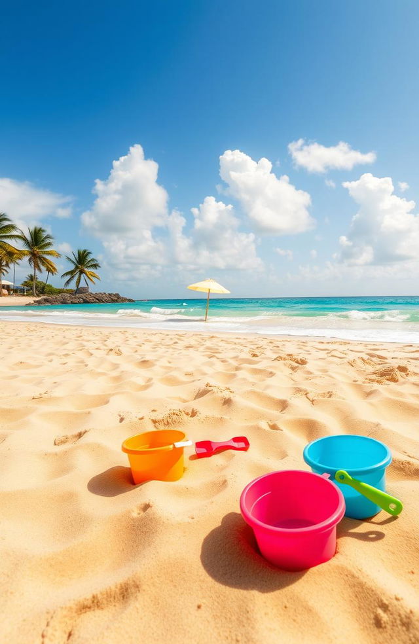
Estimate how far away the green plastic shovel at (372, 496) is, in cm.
115.4
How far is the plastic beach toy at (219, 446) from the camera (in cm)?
185.4
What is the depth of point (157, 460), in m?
1.568
